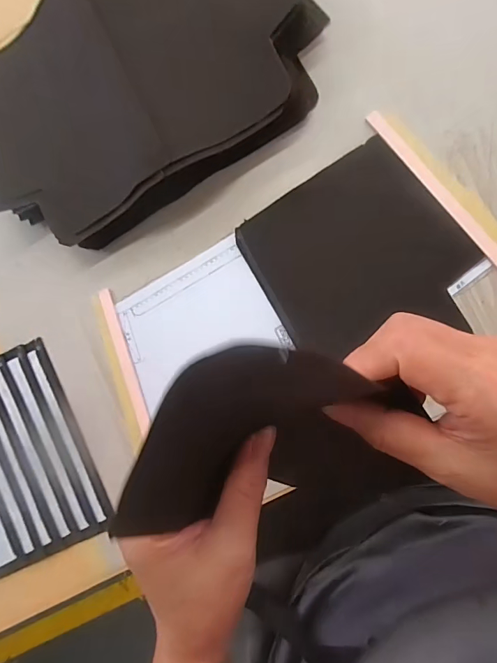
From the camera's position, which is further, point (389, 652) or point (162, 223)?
point (162, 223)

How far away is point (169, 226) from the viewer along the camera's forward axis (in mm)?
345

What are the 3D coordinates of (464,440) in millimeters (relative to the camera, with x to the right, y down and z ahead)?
(97, 48, 174)

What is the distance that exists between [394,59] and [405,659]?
15.69 inches

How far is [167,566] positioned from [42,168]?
30.9 centimetres

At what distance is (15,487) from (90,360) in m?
0.125

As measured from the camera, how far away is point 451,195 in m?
0.290

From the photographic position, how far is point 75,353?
0.366 metres

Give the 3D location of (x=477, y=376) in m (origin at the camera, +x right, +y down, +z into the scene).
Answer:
(0.093, 0.018, 0.158)

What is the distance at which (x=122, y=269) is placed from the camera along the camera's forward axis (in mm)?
356

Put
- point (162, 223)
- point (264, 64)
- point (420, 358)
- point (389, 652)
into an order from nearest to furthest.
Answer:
1. point (420, 358)
2. point (389, 652)
3. point (264, 64)
4. point (162, 223)

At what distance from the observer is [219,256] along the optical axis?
335 millimetres

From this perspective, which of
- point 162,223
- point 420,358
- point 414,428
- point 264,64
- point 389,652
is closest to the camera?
point 420,358

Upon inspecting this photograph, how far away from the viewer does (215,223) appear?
335 mm

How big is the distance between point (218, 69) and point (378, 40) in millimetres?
125

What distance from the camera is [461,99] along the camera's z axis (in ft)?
0.951

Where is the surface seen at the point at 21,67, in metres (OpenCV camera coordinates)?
(-0.174, -0.205, 0.337)

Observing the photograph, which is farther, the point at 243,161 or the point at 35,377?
the point at 35,377

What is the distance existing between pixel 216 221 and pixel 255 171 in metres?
0.050

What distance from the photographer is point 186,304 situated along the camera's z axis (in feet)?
1.115

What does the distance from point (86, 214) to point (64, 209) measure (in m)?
0.021

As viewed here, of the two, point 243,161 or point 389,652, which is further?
point 243,161

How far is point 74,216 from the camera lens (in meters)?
0.340
